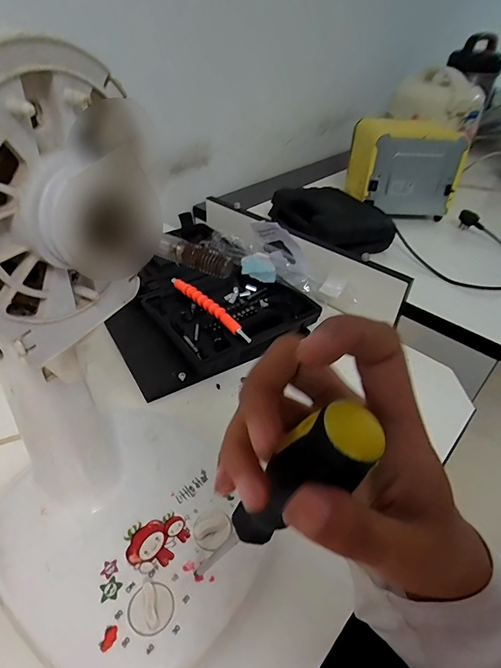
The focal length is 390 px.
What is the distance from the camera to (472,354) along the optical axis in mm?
589

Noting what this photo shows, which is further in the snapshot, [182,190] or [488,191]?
[488,191]

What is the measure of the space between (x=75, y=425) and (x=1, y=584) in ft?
0.415

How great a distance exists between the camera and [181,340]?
0.492 m

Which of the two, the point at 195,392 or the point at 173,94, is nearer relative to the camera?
the point at 195,392

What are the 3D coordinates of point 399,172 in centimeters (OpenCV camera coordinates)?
(29.9, -32.4, 77.8)

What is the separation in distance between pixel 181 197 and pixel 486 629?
0.853 m

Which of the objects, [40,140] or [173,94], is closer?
[40,140]

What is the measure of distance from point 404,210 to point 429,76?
523 millimetres

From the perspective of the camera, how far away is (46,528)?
30.6cm

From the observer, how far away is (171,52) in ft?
3.339

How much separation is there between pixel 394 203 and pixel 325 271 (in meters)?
0.359

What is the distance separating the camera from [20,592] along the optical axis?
27.5cm

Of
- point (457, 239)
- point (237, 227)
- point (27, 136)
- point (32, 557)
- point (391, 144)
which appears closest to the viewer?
point (27, 136)

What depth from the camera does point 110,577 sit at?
0.281 m

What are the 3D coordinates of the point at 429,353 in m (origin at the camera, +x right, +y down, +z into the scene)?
(0.296, 0.031, 0.643)

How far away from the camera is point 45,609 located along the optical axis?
269mm

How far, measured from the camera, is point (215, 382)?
48.6 cm

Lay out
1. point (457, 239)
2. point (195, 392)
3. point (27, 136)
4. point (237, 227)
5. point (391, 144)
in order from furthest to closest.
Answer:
1. point (457, 239)
2. point (391, 144)
3. point (237, 227)
4. point (195, 392)
5. point (27, 136)

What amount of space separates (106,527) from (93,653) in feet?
0.260

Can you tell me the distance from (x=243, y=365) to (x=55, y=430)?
26.0 centimetres

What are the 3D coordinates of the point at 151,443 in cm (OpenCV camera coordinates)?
(-9.3, 10.3, 36.4)

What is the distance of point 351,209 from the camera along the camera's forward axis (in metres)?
0.742
